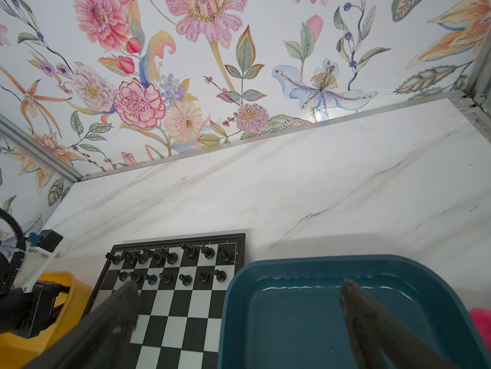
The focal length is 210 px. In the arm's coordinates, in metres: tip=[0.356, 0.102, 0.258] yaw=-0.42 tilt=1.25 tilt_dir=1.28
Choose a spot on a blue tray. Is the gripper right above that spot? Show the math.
Blue tray: at (283, 327)
Spot straight below the gripper: (303, 349)
Offset right in the image ≈ -0.021 m
Offset up in the image ≈ 0.023 m
Image right, in the arm's axes = (cos(yaw), sin(yaw)) = (cos(-0.42), sin(-0.42)) = (0.913, -0.408)
Image up, in the arm's axes = (-sin(yaw), cos(yaw)) = (0.408, 0.913)
Move = offset right * image right + offset up * image up = -0.021 * (0.913, -0.408) + 0.023 * (0.408, 0.913) = (-0.010, 0.030) m
Target = tip + move = (0.356, 0.102) + (-0.010, 0.030) = (0.346, 0.132) m
Distance to move = sqrt((-0.010)^2 + 0.030^2) = 0.032 m
Lined up (within 0.02 m)? 0.032 >= 0.02, so no
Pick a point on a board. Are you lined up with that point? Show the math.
Board: at (174, 339)
Spot straight below the gripper: (303, 349)
Offset right in the image ≈ -0.181 m
Offset up in the image ≈ 0.017 m
Image right, in the arm's axes = (cos(yaw), sin(yaw)) = (cos(-0.42), sin(-0.42)) = (0.913, -0.408)
Image up, in the arm's axes = (-sin(yaw), cos(yaw)) = (0.408, 0.913)
Move = offset right * image right + offset up * image up = -0.181 * (0.913, -0.408) + 0.017 * (0.408, 0.913) = (-0.158, 0.089) m
Target = tip + move = (0.356, 0.102) + (-0.158, 0.089) = (0.198, 0.191) m
Distance to move = sqrt((-0.158)^2 + 0.089^2) = 0.181 m
Lined up (within 0.02 m)? 0.181 >= 0.02, so no
